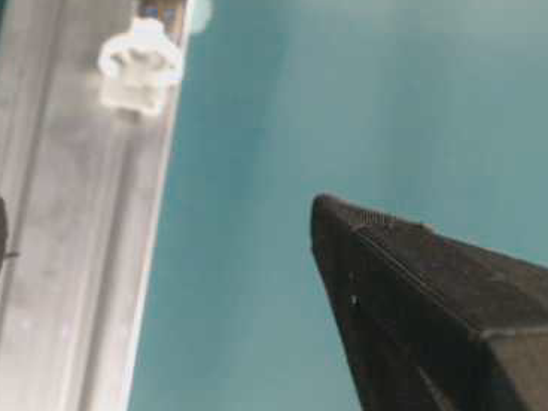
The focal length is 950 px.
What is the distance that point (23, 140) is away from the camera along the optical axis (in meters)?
0.28

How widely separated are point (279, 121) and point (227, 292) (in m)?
0.06

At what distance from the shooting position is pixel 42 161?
11.20 inches

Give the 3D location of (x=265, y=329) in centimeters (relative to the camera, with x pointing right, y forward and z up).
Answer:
(-0.3, 31.6, -4.1)

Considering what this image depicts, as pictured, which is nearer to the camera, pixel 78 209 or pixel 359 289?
pixel 359 289

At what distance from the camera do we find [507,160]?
0.35 m

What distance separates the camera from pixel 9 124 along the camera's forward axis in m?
0.28

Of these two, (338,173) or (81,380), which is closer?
(81,380)

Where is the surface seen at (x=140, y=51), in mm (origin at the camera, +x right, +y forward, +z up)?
(-39, 274, 45)

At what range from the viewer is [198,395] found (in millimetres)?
306

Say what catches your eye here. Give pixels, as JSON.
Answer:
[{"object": "ring", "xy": [139, 69]}]

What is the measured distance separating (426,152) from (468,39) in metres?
0.05

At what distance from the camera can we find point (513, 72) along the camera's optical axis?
35.7 cm

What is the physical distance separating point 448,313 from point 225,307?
224 millimetres

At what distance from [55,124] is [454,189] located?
0.14 m

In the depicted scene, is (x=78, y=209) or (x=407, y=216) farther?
(x=407, y=216)

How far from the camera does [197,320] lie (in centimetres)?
31.0

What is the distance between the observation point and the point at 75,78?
290 mm
